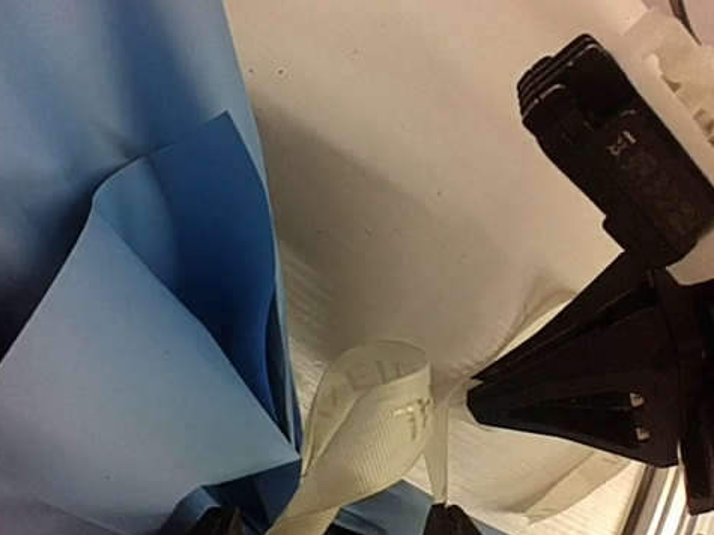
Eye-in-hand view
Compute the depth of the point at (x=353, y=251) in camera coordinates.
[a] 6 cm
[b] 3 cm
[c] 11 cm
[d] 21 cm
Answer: d
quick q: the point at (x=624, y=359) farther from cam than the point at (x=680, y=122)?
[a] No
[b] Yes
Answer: b
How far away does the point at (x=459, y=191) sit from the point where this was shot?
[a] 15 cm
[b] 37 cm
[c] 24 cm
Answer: c
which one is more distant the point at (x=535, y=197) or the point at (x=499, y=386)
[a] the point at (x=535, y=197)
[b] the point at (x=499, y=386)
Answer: a
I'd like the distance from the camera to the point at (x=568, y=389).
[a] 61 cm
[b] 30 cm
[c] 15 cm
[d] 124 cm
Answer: c
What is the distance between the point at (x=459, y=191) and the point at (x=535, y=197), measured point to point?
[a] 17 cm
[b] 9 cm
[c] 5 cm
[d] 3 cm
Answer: c
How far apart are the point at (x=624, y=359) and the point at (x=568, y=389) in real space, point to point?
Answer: 2 cm.
